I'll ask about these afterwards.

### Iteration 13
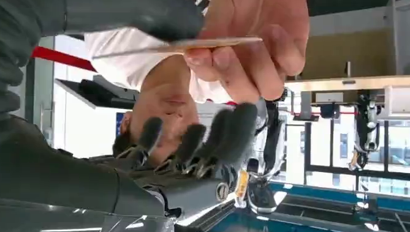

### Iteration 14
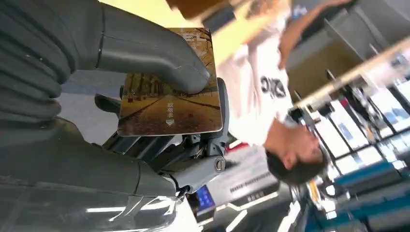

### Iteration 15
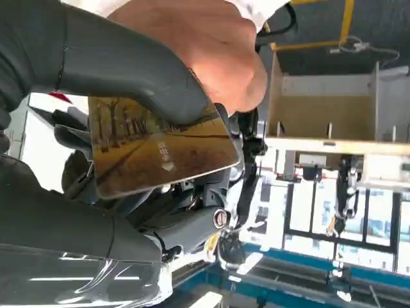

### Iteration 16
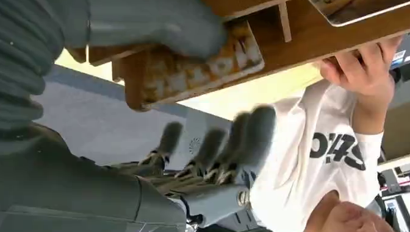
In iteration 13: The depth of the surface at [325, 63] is 2.51 m.
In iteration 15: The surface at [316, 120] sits 2.61 m from the camera.
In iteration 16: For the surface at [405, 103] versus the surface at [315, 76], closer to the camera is the surface at [315, 76].
